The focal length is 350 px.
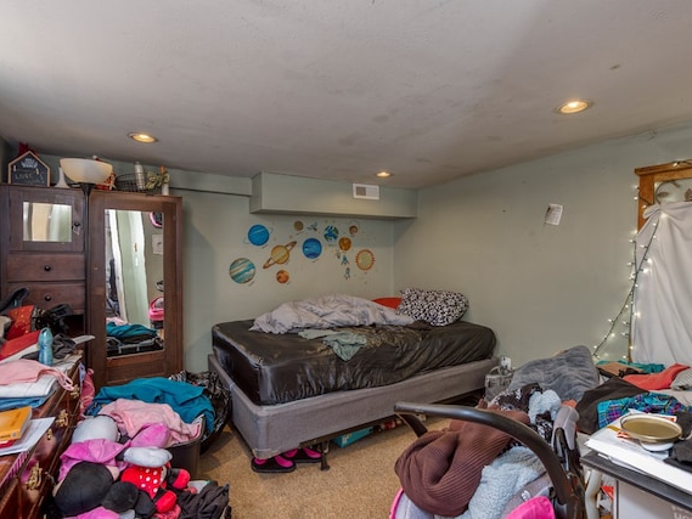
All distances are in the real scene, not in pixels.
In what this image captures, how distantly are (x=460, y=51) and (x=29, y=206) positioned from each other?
2755 millimetres

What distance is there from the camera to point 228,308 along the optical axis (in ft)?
11.8

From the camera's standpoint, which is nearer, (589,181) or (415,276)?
(589,181)

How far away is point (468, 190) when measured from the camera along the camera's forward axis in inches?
137

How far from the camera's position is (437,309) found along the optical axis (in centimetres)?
339

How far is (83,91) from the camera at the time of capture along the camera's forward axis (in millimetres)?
1719

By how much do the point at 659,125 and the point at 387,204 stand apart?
2.37 m

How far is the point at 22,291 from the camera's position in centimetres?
215

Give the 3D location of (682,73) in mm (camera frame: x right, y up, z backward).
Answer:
(1450, 800, -1464)

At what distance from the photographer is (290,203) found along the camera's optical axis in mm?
3421

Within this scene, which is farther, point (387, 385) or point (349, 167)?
point (349, 167)

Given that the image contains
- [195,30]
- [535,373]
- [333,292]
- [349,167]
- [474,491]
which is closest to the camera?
[474,491]

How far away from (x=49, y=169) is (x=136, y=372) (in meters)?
1.59

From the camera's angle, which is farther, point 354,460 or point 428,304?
point 428,304

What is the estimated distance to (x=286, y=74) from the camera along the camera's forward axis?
153cm

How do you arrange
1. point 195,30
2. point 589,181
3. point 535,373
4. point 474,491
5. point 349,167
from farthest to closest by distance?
1. point 349,167
2. point 589,181
3. point 535,373
4. point 195,30
5. point 474,491

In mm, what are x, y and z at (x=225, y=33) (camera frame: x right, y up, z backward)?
(-424, 800, -1253)

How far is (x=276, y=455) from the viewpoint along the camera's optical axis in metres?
2.25

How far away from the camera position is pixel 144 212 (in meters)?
2.76

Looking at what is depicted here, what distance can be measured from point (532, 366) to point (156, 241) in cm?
287

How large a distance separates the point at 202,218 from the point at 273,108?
190 centimetres

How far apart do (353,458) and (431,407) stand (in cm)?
192

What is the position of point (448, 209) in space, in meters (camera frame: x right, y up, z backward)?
(1.10, 0.53, -3.72)
